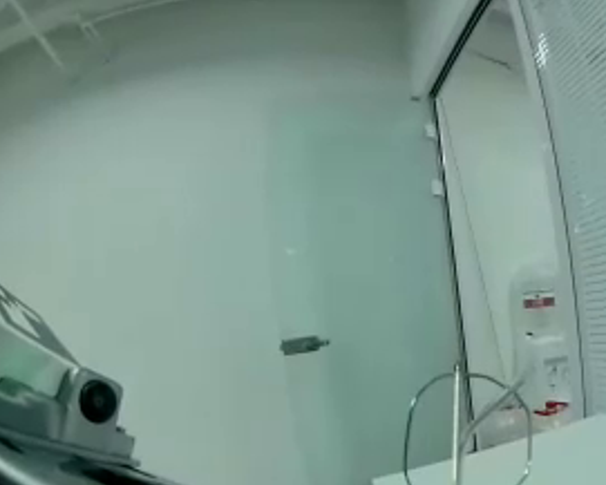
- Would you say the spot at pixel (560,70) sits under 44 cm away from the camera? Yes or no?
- No
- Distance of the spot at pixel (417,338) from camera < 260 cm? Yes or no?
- Yes
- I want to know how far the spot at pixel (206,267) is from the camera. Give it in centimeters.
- 168 cm
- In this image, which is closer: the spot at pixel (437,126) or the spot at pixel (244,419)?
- The spot at pixel (244,419)
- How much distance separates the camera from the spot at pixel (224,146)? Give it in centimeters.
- 185 cm
